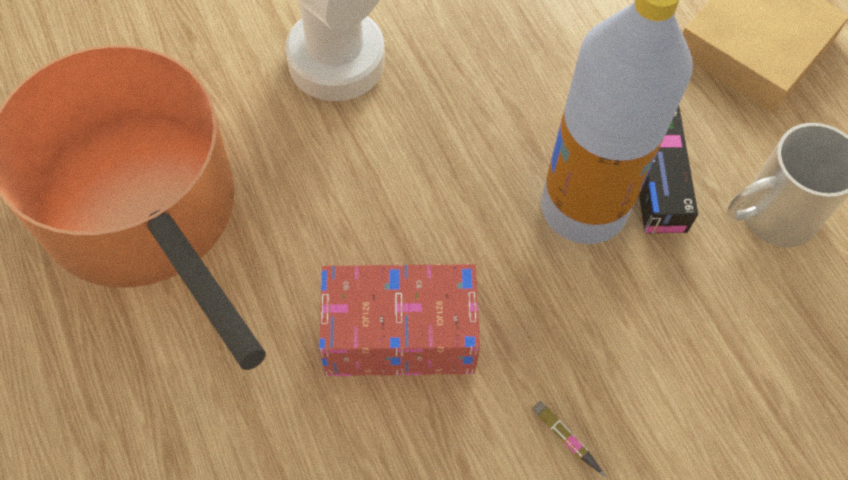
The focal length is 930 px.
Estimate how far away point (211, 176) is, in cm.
83.2
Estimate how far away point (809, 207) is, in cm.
84.4
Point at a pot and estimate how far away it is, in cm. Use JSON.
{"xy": [120, 169], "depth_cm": 93.7}
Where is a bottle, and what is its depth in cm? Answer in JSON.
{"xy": [615, 119], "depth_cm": 72.6}
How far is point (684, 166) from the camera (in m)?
0.908
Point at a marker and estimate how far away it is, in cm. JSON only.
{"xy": [566, 435], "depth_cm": 81.4}
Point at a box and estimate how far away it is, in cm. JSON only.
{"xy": [399, 320], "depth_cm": 79.7}
